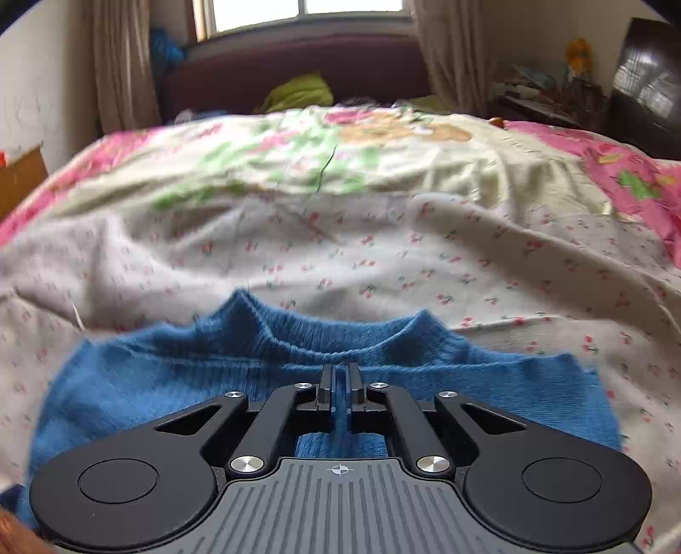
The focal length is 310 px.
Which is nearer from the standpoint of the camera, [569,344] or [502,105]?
[569,344]

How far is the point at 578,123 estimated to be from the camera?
0.817 m

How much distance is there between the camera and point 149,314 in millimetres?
217

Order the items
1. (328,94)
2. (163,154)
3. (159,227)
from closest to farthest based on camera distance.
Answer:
(159,227), (163,154), (328,94)

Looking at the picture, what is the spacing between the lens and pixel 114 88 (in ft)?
4.389

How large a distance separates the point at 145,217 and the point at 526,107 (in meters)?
1.381

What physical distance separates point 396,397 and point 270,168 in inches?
15.86

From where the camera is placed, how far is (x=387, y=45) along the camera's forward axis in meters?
1.369

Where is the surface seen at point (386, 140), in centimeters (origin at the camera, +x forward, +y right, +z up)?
(52.2, 8.3, 27.4)

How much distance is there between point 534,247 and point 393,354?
0.567 ft

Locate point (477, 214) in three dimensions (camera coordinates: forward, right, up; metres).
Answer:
(0.281, 0.132, 0.076)

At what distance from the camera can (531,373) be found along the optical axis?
16.3 cm

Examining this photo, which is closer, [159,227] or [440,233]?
[440,233]

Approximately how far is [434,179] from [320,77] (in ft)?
5.162

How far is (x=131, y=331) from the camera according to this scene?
0.215m

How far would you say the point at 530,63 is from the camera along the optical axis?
1.194 m

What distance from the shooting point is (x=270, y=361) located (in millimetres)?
173

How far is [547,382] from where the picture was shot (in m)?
0.156

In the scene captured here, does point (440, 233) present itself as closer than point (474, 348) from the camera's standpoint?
No

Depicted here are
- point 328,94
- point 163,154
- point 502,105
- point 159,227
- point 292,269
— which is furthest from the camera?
point 328,94

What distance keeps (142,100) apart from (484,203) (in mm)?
2178

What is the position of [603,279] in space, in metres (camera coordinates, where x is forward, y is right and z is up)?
(0.206, 0.228, 0.012)

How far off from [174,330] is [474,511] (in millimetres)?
197
